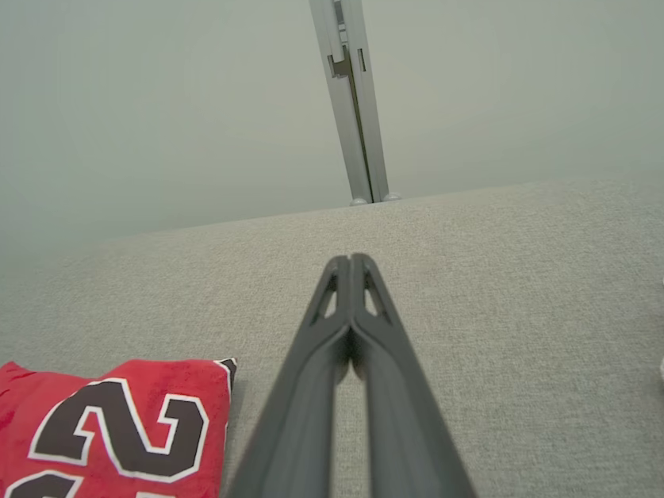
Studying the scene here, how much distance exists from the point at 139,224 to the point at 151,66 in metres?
0.352

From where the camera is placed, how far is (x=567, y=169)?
2.177ft

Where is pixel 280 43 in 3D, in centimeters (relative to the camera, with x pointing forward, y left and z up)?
(63.2, 8.5, 33.9)

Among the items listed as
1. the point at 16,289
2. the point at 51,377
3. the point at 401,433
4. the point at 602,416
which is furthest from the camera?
the point at 16,289

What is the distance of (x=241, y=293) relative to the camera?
1.109 ft

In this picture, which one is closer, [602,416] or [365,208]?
[602,416]

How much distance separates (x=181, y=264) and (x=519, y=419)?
33.8 cm

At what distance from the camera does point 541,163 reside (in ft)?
2.190

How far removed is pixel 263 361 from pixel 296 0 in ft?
1.863

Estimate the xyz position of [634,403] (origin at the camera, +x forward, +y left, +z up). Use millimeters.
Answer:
(193, -150, -77)

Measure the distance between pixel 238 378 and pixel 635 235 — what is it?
1.039 ft

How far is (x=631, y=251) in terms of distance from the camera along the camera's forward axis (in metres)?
0.285

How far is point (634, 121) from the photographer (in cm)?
60.1

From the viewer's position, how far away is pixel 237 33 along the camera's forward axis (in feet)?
2.077

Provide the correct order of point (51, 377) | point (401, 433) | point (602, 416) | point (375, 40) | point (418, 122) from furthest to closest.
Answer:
point (418, 122) > point (375, 40) > point (51, 377) > point (602, 416) > point (401, 433)

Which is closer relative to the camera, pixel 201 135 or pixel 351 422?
pixel 351 422

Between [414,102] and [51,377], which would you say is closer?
[51,377]

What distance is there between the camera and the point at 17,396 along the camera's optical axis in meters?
0.239

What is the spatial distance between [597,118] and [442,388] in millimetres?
605

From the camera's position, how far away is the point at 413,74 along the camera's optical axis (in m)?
0.626

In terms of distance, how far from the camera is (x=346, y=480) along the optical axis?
0.194 meters

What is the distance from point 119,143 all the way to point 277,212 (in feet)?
1.122

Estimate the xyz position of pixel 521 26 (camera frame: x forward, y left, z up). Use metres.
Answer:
(0.560, -0.281, 0.330)
